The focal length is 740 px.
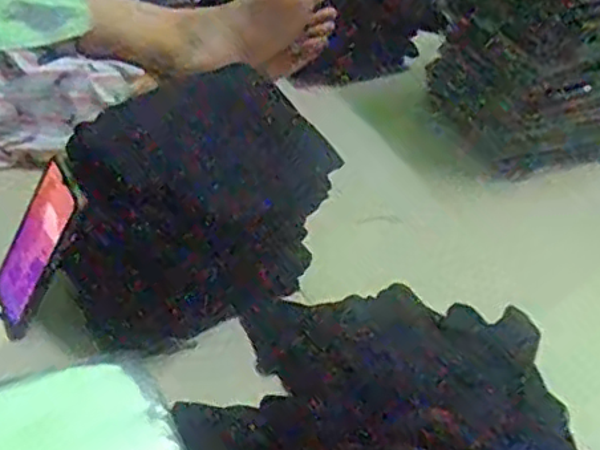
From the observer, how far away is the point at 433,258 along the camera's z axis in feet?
3.592

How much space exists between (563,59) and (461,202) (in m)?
0.213

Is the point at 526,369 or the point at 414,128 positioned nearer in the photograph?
the point at 526,369

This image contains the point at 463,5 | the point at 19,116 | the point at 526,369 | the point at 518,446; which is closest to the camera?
the point at 518,446

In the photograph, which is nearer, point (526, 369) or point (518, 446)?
point (518, 446)

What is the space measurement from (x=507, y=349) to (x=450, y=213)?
41.0 centimetres

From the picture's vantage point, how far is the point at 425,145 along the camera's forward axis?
1.066 meters

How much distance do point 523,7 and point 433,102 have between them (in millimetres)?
152

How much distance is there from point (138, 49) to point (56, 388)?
0.457 m

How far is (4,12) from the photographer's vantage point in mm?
843

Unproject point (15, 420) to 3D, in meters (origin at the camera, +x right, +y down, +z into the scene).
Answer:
(-0.242, 0.165, 0.584)

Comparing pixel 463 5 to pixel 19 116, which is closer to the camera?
pixel 19 116

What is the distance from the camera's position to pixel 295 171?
0.705m

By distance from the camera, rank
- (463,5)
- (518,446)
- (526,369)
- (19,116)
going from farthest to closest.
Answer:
1. (463,5)
2. (19,116)
3. (526,369)
4. (518,446)

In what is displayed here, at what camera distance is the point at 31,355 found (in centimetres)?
64.8

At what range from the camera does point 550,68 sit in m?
0.983

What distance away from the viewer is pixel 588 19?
0.930 metres

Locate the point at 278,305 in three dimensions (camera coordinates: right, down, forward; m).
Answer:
(-0.025, 0.081, 0.730)

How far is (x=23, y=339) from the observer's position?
66.2 centimetres

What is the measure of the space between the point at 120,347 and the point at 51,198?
150 millimetres

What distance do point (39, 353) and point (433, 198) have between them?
2.030 feet

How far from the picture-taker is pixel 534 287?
107.5 centimetres

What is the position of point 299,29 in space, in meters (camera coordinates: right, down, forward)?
(-0.009, -0.226, 0.918)
